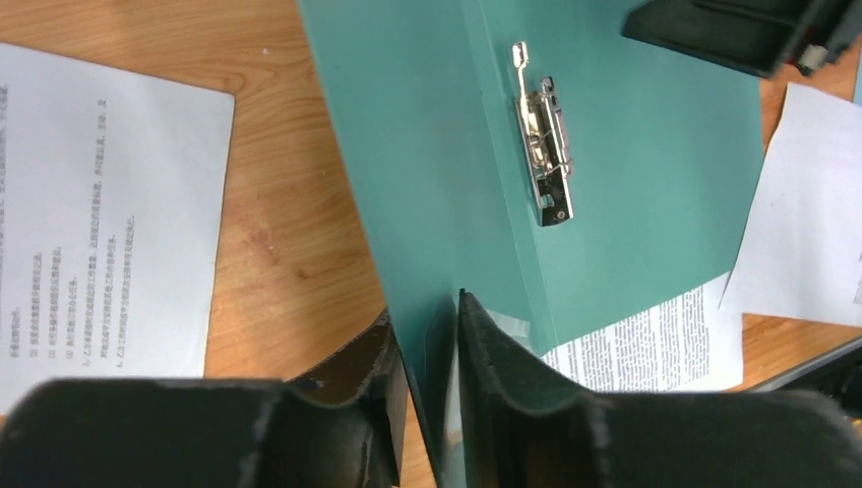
<question>the small shiny metal fastener less than 420 millimetres from the end effector fingertips</question>
<answer>yes</answer>
<question>Could you tell me how far to the left or right the thin teal card folder seen at [635, 202] is from the fingers?</question>
<answer>right: 162 millimetres</answer>
<question>How much further along its pointing direction must the tool tip go to reach the level of the thin teal card folder seen at [635, 202]?</question>
<answer>roughly 174 millimetres</answer>
